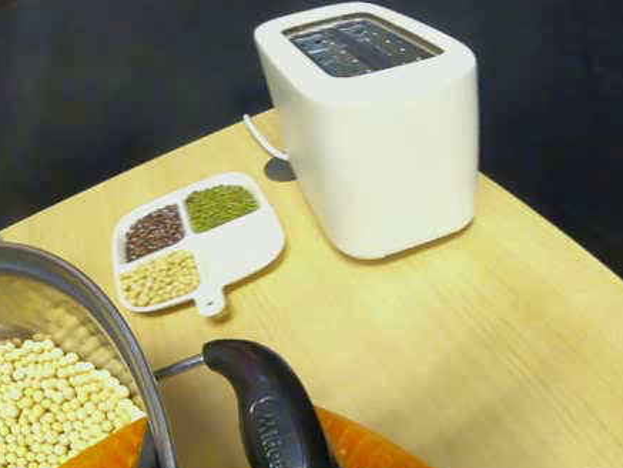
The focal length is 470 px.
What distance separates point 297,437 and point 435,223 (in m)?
0.256

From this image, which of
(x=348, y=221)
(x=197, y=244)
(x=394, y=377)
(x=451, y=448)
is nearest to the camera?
(x=451, y=448)

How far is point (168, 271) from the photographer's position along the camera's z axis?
0.379m

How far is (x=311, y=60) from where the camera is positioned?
0.302 m

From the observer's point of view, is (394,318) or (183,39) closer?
(394,318)

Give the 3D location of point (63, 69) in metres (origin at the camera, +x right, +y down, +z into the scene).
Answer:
(-0.323, -0.252, 0.510)

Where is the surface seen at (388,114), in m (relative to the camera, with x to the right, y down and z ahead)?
(0.049, -0.081, 0.268)

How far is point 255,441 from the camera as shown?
11.1cm

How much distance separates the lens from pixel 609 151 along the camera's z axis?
0.645 meters

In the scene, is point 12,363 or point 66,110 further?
point 66,110

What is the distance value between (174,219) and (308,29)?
0.249 metres

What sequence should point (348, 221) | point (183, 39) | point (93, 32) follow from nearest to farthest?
point (348, 221) → point (93, 32) → point (183, 39)

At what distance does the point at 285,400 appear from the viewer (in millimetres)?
121

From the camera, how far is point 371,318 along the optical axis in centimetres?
32.8

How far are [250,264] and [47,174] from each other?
16.28 inches

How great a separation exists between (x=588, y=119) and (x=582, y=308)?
1.722ft

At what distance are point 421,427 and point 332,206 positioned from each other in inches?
7.26

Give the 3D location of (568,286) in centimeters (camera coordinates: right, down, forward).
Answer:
(19.5, 4.5, 30.5)

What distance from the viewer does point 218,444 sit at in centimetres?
26.3

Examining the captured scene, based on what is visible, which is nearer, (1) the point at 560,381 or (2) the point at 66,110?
(1) the point at 560,381

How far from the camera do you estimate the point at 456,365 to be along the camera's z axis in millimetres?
283

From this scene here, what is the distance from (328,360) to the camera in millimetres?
308

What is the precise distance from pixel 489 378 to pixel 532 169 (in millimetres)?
667
